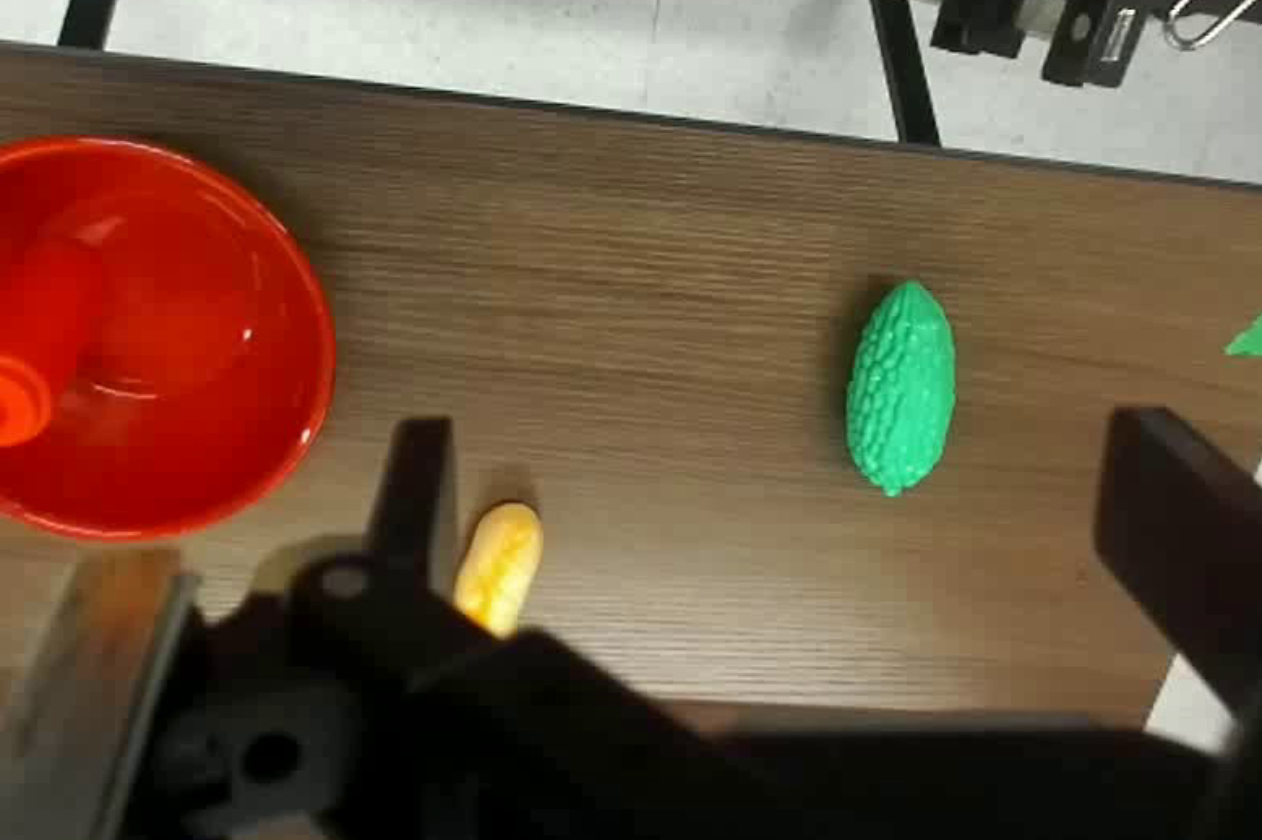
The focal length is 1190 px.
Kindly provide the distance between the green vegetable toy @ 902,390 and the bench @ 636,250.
~12.7 cm

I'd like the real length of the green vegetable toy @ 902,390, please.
~9.4 cm

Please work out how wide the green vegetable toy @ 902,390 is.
~4.5 cm

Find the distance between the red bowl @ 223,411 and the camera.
~49.4 cm

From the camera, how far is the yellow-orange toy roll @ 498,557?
~52.2 cm

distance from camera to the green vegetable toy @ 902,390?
~50.3 cm

